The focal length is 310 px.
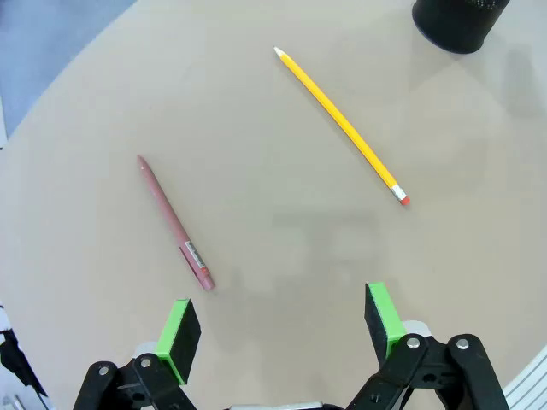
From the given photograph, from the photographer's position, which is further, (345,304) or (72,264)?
(72,264)

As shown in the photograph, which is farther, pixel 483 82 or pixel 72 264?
pixel 72 264

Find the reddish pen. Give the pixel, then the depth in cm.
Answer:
(172, 218), 26.8 cm

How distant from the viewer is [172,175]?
0.275 meters

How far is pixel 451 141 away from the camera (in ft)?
0.775

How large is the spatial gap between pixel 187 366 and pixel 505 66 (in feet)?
1.207

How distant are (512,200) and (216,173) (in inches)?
10.61

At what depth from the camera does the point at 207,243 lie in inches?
10.34

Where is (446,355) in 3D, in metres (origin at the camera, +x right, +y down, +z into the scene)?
(0.059, 0.049, 0.087)

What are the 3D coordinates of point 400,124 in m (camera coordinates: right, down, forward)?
(0.108, -0.075, 0.245)

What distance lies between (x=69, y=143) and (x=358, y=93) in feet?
1.050

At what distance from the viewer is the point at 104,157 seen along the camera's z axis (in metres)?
0.291

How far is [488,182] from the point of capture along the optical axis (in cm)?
22.7

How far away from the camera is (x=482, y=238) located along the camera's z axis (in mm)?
224

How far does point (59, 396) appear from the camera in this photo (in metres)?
0.277

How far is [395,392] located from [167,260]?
0.233 meters

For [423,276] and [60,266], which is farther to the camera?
[60,266]

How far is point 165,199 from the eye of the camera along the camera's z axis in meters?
0.272
